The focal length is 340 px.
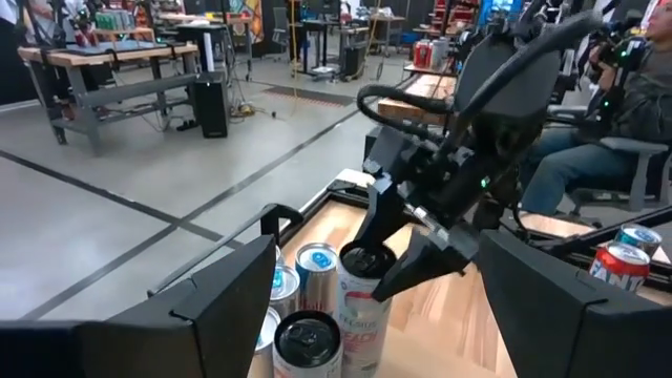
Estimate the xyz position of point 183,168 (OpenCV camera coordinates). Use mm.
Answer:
(-1343, -201, 2942)

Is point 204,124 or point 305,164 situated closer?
point 305,164

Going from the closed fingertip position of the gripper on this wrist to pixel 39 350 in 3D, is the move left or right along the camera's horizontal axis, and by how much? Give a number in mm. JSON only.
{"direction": "left", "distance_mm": 42}

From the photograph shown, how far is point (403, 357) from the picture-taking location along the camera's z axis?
0.43 meters

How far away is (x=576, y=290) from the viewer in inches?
2.62

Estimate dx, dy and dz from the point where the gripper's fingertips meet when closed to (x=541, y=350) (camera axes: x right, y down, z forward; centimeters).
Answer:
(3.5, 1.6, -3.5)

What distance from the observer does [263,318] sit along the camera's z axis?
0.10 meters

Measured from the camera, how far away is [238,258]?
0.09 metres

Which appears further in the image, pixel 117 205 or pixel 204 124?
pixel 204 124

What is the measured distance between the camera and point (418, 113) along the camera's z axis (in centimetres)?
172.6

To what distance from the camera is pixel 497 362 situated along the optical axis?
1.574ft

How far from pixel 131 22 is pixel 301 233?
339.0 cm

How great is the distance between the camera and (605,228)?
0.63 m

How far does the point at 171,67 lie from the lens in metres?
3.87

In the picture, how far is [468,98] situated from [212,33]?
172.57 inches

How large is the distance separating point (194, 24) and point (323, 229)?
12.922 feet

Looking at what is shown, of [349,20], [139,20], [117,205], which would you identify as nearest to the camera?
[117,205]

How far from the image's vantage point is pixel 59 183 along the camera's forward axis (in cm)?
261.8

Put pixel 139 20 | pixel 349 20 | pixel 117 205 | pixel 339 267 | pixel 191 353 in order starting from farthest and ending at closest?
pixel 349 20 → pixel 139 20 → pixel 117 205 → pixel 339 267 → pixel 191 353

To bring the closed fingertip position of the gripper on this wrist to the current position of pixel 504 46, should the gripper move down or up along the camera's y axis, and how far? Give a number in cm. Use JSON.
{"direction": "up", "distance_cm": 12.0}

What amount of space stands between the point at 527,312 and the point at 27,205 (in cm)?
313.0

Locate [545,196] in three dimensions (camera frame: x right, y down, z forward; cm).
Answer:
(101.4, 2.5, 165.2)

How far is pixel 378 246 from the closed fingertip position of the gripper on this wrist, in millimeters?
230

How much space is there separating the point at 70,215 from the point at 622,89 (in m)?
3.20

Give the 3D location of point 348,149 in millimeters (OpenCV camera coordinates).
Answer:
(101, -424, 3437)

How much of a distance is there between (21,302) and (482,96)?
219.9 centimetres

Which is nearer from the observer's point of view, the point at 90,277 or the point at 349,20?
the point at 90,277
